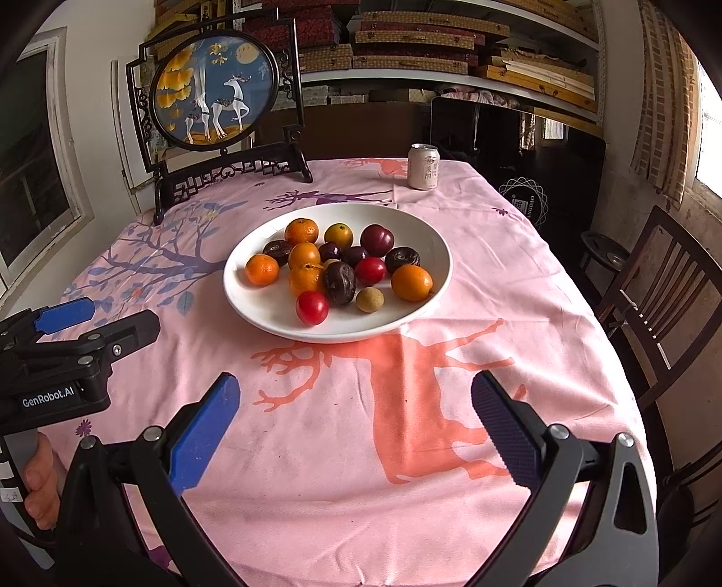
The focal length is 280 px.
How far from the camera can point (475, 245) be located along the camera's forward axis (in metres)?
0.360

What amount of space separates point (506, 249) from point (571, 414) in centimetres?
24.6

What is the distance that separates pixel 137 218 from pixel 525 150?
1478 millimetres

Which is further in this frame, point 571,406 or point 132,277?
point 132,277

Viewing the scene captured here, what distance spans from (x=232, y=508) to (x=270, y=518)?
0.030 m

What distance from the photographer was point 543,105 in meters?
0.916

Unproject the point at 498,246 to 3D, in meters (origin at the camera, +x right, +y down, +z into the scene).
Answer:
(0.201, -0.068, 0.355)

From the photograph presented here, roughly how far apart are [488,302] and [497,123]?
1.113 metres

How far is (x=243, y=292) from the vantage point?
28.3 centimetres

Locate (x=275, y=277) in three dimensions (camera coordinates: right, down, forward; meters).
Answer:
(-0.091, -0.019, 0.300)

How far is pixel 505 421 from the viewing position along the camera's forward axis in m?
0.078

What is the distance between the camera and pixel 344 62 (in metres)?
0.931

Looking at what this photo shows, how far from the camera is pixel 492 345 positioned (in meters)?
0.235

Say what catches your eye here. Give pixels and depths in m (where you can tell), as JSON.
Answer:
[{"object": "deep red plum", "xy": [377, 240], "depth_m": 0.315}, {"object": "small tan longan", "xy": [370, 299], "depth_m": 0.257}, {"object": "red cherry-tomato-like fruit", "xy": [312, 307], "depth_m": 0.244}, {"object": "drink can", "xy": [423, 166], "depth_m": 0.498}, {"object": "wrinkled dark fruit", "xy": [340, 282], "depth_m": 0.257}, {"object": "wooden chair", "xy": [668, 289]}]

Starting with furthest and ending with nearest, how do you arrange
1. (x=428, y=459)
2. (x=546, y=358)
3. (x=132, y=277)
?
(x=132, y=277)
(x=546, y=358)
(x=428, y=459)

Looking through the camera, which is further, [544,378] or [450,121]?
[450,121]

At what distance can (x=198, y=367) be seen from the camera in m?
0.230

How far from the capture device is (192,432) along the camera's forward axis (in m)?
0.068
